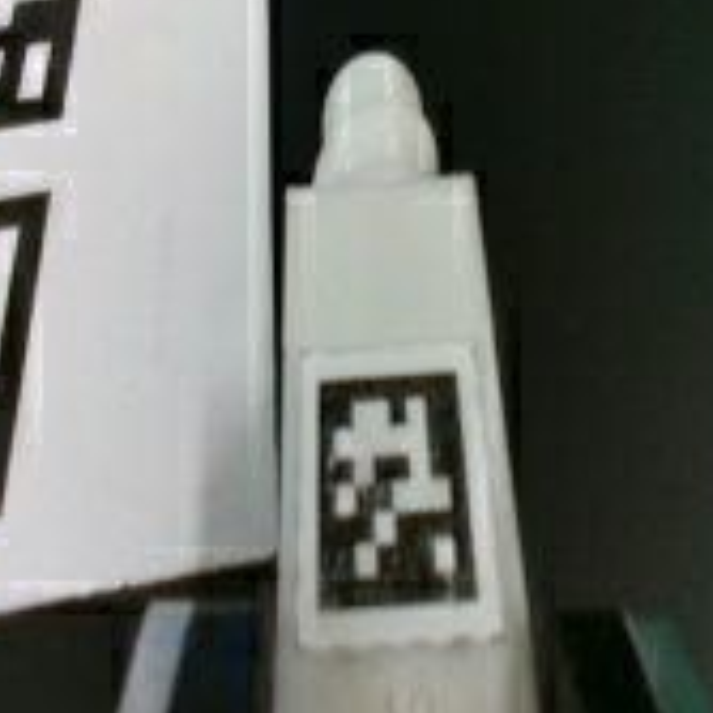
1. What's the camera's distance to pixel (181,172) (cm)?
It's about 15 cm away.
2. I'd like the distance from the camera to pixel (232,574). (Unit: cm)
It's about 12 cm away.
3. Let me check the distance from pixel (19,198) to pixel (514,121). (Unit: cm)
Somewhere around 11 cm.
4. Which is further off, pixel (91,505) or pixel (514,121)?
Pixel (514,121) lies farther out.
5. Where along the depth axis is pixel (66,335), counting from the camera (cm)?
I'd estimate 14 cm.
